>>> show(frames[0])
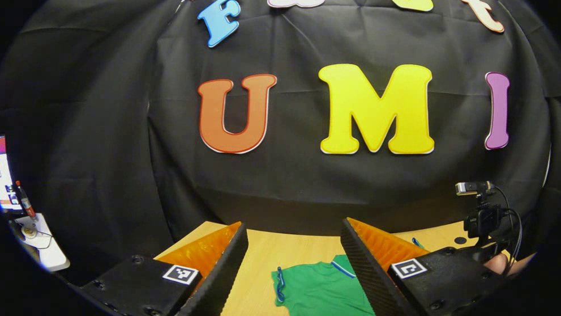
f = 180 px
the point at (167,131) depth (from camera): 22.1 inches.
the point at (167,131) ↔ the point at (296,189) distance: 19.9 inches.
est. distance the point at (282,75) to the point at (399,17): 17.6 inches.
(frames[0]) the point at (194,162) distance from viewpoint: 23.5 inches.
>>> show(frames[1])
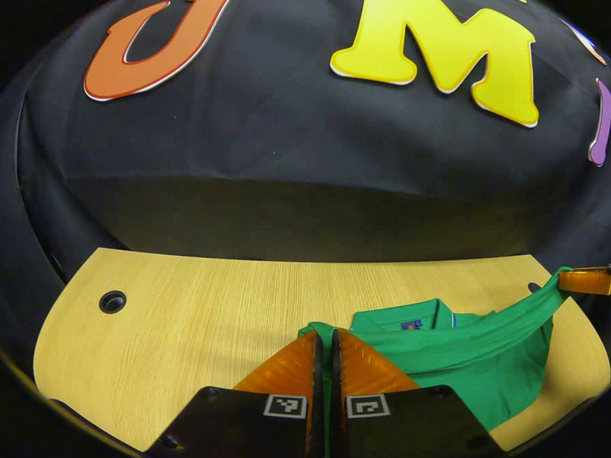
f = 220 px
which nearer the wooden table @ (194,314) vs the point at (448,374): The point at (448,374).
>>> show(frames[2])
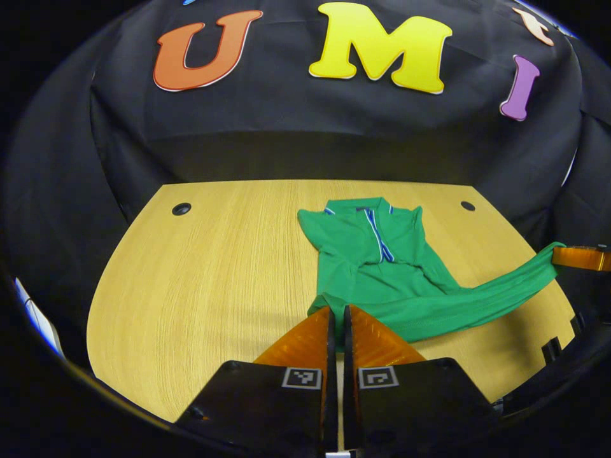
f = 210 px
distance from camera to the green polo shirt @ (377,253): 14.0 inches.
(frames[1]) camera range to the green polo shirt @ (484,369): 6.0 inches.
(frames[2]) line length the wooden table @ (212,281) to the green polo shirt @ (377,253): 12.2 inches.
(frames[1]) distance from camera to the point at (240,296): 12.4 inches.
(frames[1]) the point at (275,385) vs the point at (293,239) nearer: The point at (275,385).
